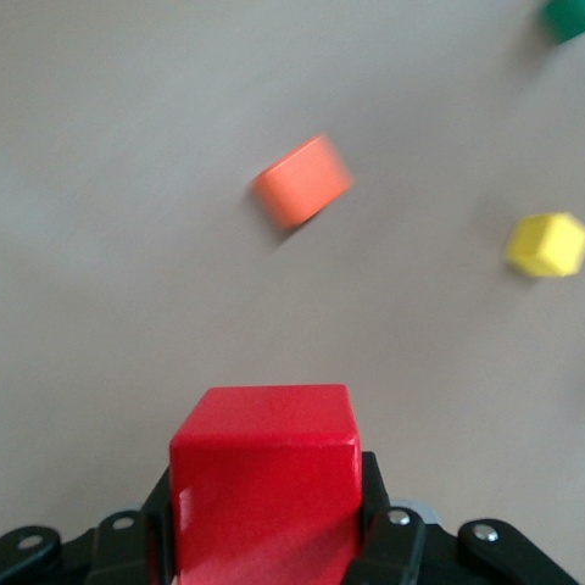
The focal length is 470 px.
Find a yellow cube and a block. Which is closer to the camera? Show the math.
Yellow cube: pixel (549, 244), depth ≈ 47.0 cm
Block: pixel (267, 456), depth ≈ 12.3 cm
Comparison: 12.3 < 47.0
Answer: block
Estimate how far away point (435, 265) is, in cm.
47.8
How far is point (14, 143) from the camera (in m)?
0.336
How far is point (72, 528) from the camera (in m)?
0.360
